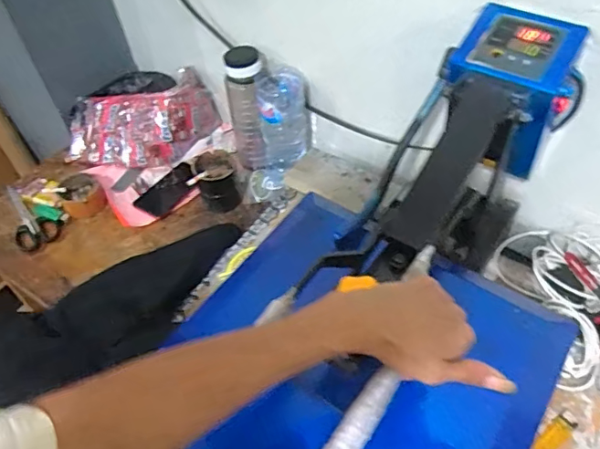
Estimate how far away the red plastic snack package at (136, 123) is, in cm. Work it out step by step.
Endpoints: (69, 155), (219, 111)
True size ≈ 33.0 cm
Size in the image = √((219 - 69)² + (155 - 111)²) = 156 px
Focal length ≈ 510 px
Distance = focal length × true size / size in the image = 510 × 33.0 / 156 = 107.9 cm
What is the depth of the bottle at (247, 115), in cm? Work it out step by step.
Endpoints: (245, 45), (245, 167)
True size ≈ 23.7 cm
Size in the image = 167 - 45 = 122 px
Distance = focal length × true size / size in the image = 510 × 23.7 / 122 = 99.1 cm
